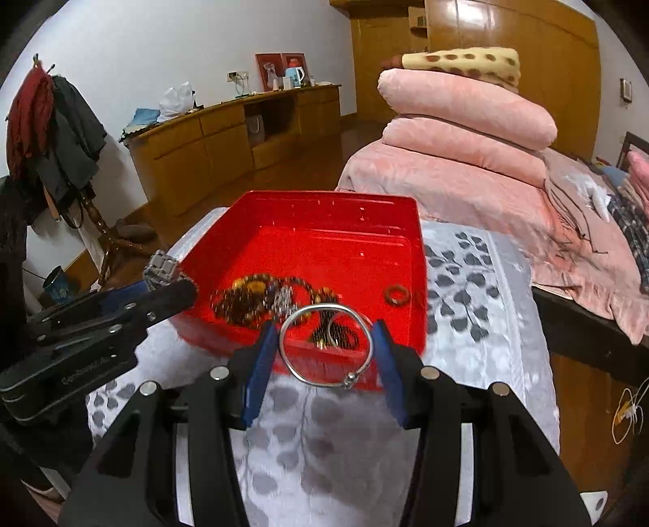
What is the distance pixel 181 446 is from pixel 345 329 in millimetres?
203

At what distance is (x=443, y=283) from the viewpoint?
27.8 cm

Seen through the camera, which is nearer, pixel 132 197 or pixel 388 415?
pixel 388 415

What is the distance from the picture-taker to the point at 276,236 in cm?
37.9

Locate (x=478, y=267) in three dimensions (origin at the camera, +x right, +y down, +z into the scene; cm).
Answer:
(20.7, 0.2, 29.2)

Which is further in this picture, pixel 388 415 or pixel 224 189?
pixel 224 189

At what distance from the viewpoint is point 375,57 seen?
2.643m

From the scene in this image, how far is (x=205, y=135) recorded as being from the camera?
4.396 ft

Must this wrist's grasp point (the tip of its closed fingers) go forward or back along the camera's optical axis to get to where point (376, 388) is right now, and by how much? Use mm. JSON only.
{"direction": "forward", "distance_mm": 57}

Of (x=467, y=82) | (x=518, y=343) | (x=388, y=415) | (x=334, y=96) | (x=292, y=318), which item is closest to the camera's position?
(x=292, y=318)

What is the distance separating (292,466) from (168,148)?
63.92 inches

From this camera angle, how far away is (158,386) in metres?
0.062

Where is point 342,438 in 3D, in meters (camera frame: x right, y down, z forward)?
(0.014, 0.140, 0.166)

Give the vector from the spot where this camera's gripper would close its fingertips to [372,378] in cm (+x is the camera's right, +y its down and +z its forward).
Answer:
(3.5, 5.0, 4.7)

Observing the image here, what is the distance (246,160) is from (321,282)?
5.692ft

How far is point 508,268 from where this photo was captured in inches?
11.16

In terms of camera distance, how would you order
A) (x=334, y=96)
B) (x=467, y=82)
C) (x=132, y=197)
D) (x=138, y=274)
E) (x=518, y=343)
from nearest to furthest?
(x=518, y=343) → (x=467, y=82) → (x=138, y=274) → (x=132, y=197) → (x=334, y=96)

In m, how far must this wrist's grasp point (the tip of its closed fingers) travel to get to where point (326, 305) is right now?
0.016

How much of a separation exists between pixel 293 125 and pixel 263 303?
87.61 inches

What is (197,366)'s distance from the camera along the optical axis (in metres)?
0.220

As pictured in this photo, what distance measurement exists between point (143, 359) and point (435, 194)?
2.420ft

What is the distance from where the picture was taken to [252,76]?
5.986ft

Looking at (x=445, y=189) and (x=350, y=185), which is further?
(x=350, y=185)

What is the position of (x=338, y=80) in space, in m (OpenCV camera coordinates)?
(0.186, -2.644, 2.839)

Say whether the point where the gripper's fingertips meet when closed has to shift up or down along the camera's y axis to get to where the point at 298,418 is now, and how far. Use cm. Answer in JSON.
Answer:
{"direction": "down", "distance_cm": 9.2}

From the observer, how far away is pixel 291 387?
0.205 m

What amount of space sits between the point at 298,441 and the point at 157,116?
6.301ft
